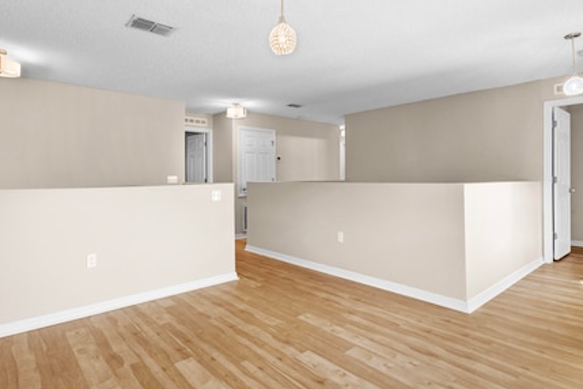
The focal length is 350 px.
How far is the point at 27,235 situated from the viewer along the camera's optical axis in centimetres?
286

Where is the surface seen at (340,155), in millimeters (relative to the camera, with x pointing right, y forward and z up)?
(1252, 9005, 1010)

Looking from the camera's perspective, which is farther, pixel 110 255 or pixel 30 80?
pixel 30 80

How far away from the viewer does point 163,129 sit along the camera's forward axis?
5.65 meters

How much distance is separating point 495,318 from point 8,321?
3.89m

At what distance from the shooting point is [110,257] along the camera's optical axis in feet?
10.7

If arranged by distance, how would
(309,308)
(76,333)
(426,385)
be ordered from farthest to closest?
(309,308) > (76,333) > (426,385)

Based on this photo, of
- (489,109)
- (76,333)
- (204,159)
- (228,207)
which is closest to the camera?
(76,333)

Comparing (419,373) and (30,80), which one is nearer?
(419,373)

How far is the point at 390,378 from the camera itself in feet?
6.95

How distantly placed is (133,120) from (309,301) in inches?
153

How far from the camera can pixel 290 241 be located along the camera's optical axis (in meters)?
4.90

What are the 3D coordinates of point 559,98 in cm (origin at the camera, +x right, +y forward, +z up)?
(346, 450, 125)

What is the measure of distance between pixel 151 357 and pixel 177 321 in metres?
0.57

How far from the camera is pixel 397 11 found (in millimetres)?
2715

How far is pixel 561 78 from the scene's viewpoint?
14.7ft

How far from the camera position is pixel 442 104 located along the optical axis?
5624 millimetres

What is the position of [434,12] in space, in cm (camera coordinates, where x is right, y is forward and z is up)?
(113, 275, 145)

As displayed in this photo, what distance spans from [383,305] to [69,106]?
473 centimetres

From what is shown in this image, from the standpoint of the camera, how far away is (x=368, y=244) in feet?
12.8

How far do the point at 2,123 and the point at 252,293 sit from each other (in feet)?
12.3

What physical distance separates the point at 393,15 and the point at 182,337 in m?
3.00

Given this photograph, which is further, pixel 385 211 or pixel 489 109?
pixel 489 109
